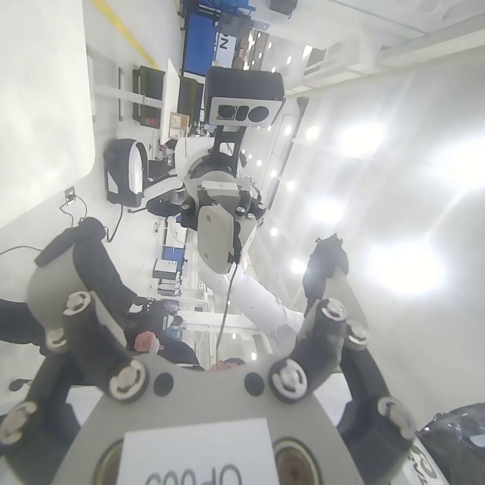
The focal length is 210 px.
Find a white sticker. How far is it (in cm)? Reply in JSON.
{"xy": [197, 449], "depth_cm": 4.8}
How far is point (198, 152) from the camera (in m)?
0.30
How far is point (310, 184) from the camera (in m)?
5.09
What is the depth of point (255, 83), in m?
0.17
